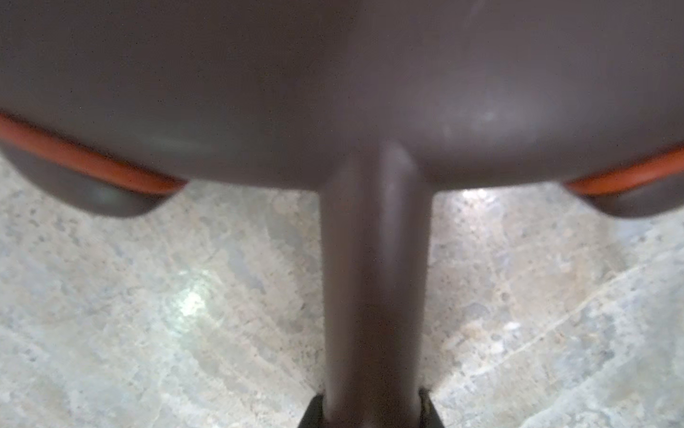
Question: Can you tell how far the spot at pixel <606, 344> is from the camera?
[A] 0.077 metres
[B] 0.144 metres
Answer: [A] 0.077 metres

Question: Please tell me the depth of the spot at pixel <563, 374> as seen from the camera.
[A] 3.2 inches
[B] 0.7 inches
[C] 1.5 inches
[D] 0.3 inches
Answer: [A] 3.2 inches

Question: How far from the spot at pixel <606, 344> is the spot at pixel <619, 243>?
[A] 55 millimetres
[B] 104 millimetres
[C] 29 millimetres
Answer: [C] 29 millimetres

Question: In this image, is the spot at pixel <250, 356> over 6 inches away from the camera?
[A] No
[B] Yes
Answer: [A] No

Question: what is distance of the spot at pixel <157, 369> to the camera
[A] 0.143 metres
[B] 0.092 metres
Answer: [B] 0.092 metres

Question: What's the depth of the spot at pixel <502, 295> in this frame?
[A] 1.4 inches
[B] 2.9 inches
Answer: [B] 2.9 inches

